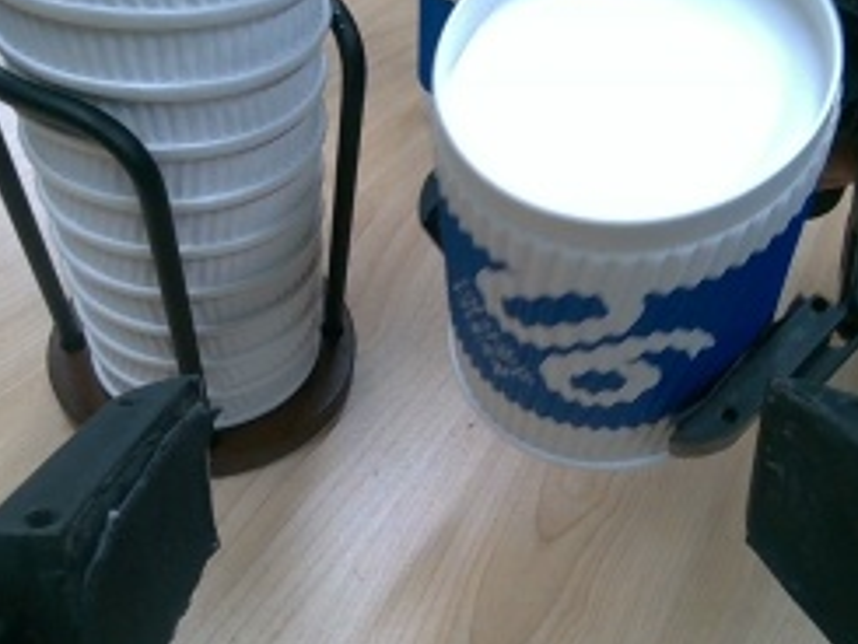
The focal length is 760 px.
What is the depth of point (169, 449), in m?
0.085
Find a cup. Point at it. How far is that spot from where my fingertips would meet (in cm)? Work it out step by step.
Where the fingertips would meet: pixel (465, 428), depth ≈ 11.4 cm
Cup: pixel (639, 75), depth ≈ 11.4 cm
Forward = object depth - fingertip depth = 11.4 - 11.4 = 0.0 cm
Right of the fingertips ≈ 2.6 cm
Down from the fingertips ≈ -5.3 cm
Straight-line distance = √(forward² + right² + down²) = √(0.0² + 2.6² + (-5.3)²) = 5.9 cm
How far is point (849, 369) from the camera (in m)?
0.312
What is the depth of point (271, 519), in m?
0.243
